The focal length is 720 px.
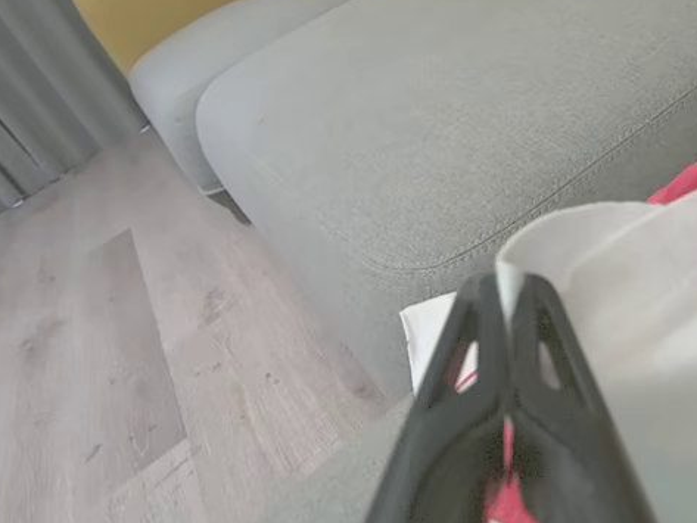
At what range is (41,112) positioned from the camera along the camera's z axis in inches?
129.96

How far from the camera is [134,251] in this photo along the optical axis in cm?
198.1

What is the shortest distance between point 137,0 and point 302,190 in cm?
205.6

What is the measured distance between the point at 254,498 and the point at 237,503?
1.00 inches

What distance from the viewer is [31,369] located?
1681 mm

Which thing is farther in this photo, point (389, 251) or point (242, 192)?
point (242, 192)

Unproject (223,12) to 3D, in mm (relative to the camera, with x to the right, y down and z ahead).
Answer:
(-362, -743, 2233)

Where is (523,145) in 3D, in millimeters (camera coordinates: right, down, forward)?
(128, -86, 514)

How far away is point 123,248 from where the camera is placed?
6.740 feet

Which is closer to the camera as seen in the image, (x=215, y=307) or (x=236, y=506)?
(x=236, y=506)

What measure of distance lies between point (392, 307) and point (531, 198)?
0.420ft

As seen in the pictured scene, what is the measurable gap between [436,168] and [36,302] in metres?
1.737

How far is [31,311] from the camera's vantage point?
2.000 m

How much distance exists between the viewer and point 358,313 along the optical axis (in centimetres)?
58.7

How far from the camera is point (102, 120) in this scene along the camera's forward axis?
3.373 meters

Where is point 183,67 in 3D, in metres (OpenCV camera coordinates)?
(-0.372, -0.453, 1.764)

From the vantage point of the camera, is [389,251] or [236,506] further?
[236,506]

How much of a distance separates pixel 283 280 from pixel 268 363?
247 millimetres

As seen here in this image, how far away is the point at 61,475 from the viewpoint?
1241 mm

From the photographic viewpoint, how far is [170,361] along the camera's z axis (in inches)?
53.77

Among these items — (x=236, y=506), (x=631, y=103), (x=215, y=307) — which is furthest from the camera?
(x=215, y=307)

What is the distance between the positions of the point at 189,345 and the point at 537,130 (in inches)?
38.56

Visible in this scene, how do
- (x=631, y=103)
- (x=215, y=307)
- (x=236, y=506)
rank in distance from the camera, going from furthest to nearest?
(x=215, y=307) > (x=236, y=506) > (x=631, y=103)
